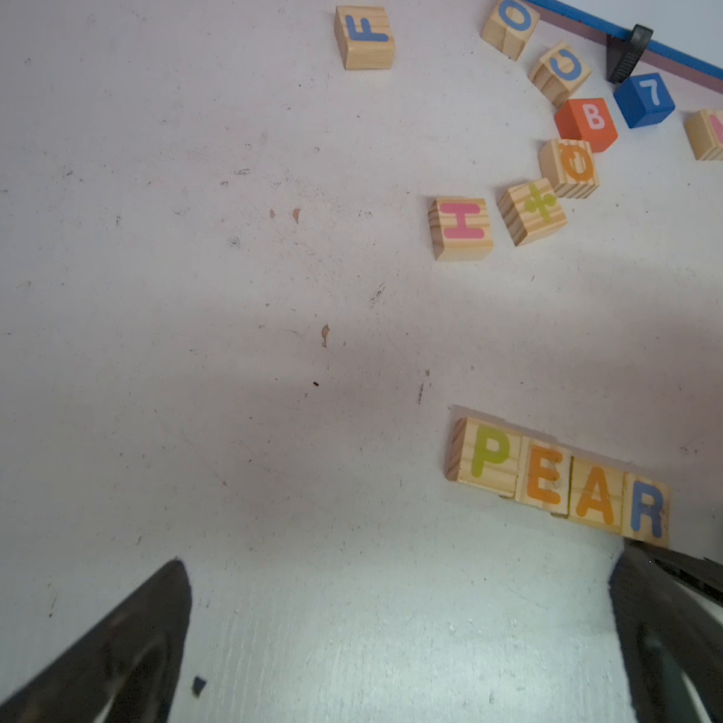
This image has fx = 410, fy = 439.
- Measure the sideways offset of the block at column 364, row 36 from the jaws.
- 0.011 m left
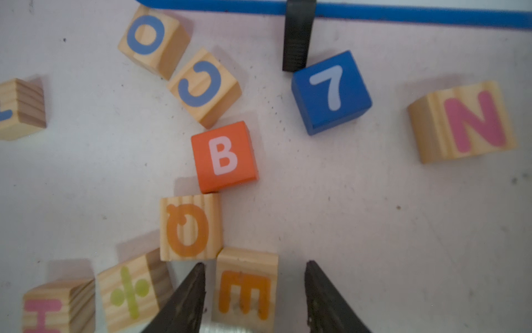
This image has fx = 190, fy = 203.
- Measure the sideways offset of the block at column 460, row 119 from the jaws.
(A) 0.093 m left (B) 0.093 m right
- (B) 0.093 m right
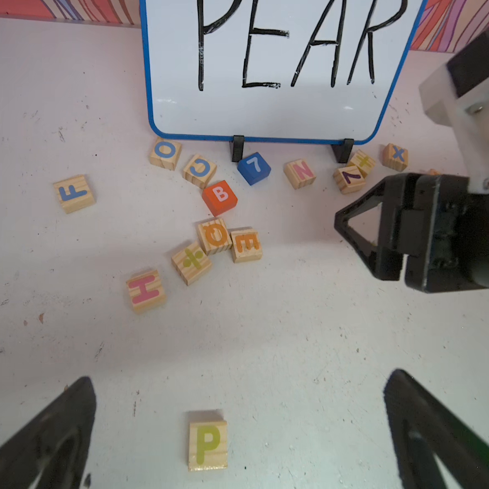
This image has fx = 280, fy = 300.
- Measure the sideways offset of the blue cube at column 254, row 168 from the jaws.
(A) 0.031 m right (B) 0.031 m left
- (A) 0.031 m right
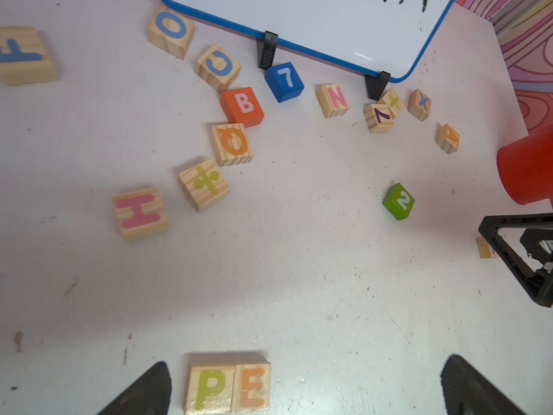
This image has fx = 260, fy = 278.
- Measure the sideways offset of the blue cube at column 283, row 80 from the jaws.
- 0.012 m left
